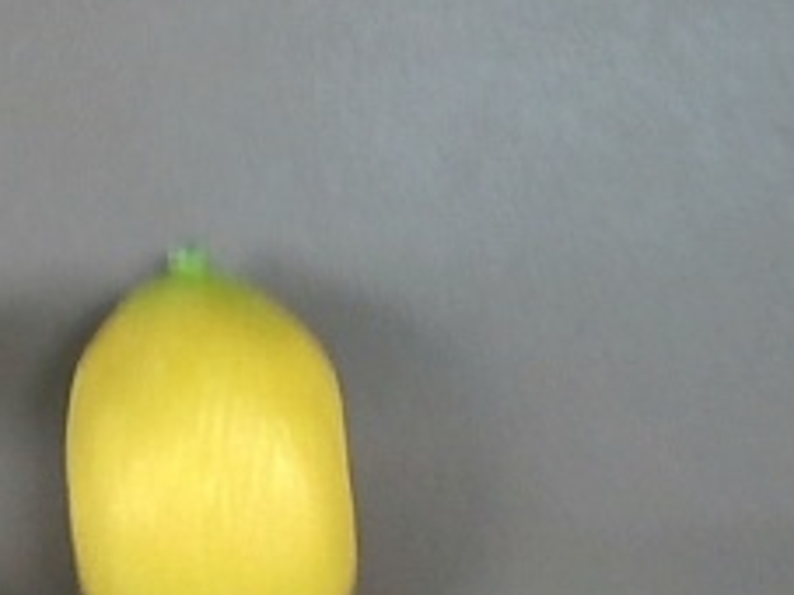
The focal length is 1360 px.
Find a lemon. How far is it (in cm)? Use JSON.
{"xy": [215, 516], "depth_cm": 24.9}
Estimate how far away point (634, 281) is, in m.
0.298
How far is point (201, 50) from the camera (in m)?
0.300
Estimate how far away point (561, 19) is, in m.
0.295
